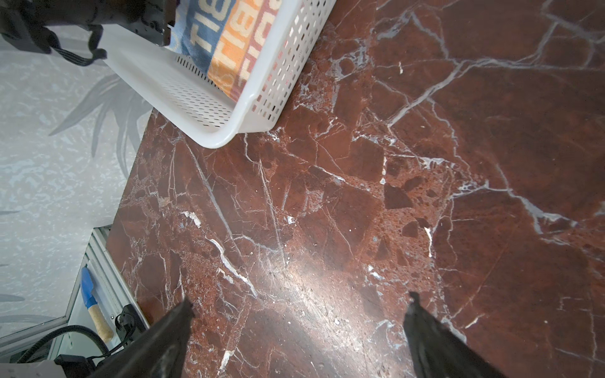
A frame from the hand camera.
**Question:** Tell me how far the end effector's fingertips are from the striped towel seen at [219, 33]. (in centimetres)
**Answer:** About 35.9cm straight-line.

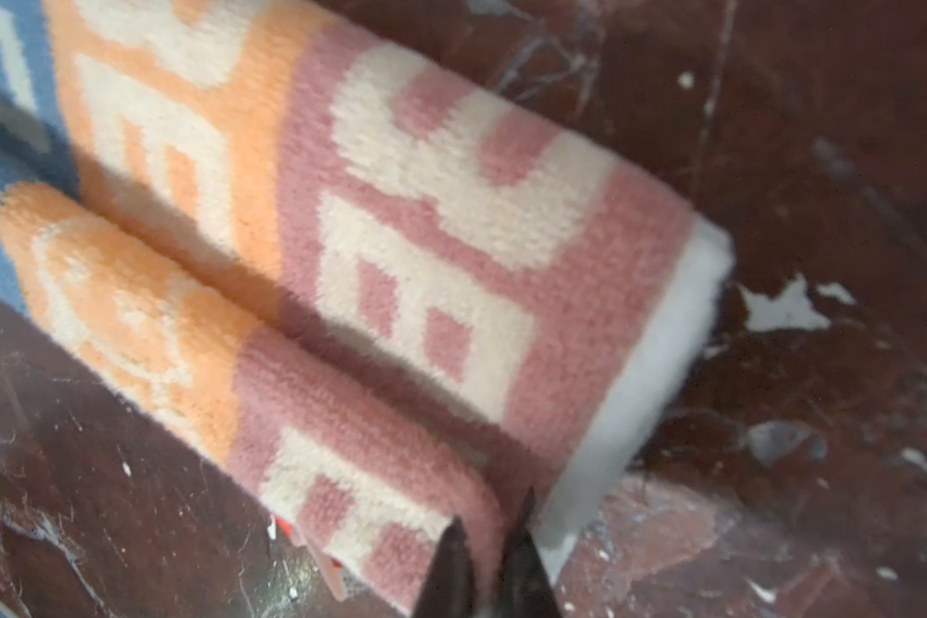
**Question:** Tell me how far the end effector's fingertips are from the striped towel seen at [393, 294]. (in centimetres)
**Answer:** About 4.6cm straight-line.

